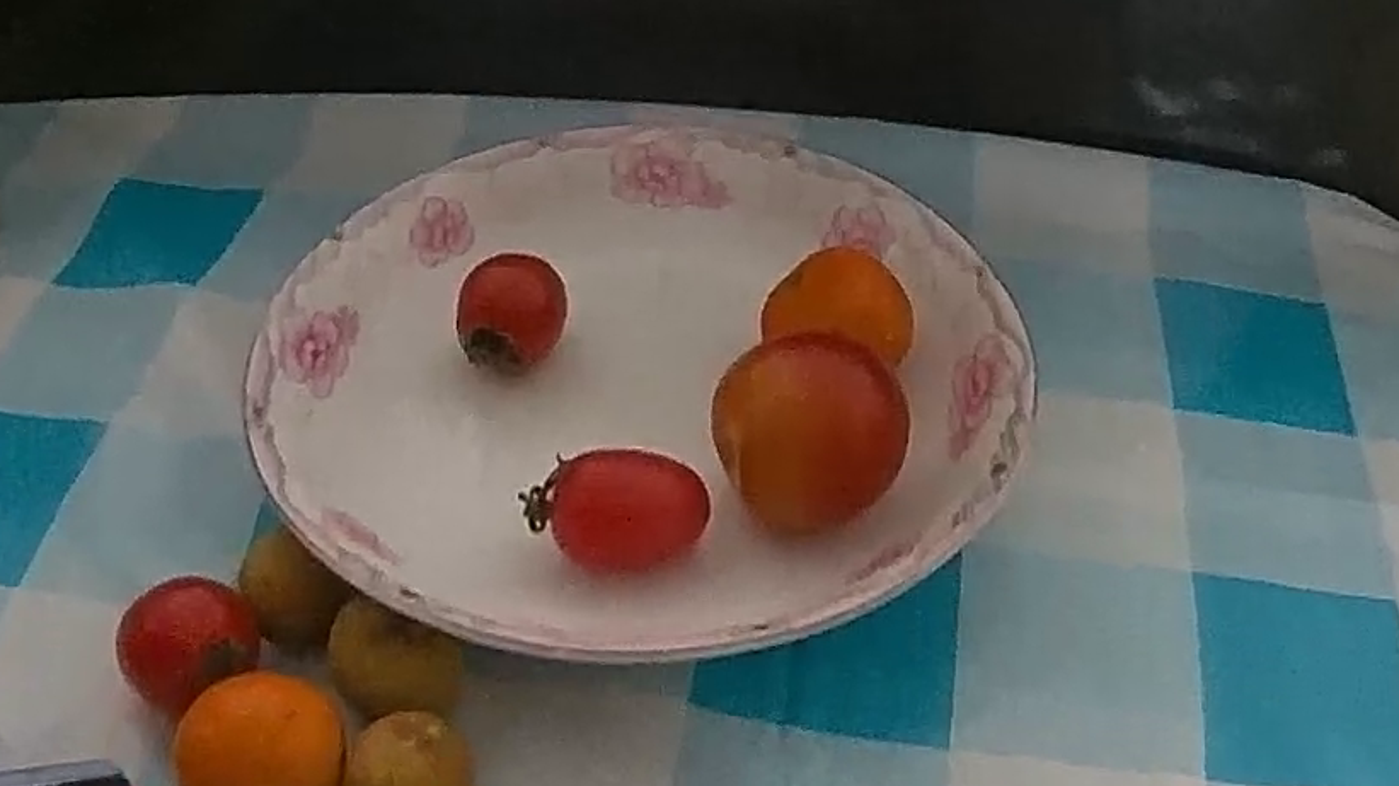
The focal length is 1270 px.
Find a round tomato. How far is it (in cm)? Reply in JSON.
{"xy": [810, 413], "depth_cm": 25.8}
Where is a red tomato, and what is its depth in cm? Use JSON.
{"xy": [610, 505], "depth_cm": 26.2}
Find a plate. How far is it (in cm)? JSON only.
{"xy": [392, 450], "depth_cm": 30.0}
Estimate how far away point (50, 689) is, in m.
0.273
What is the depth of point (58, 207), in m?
0.397
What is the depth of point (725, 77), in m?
0.383
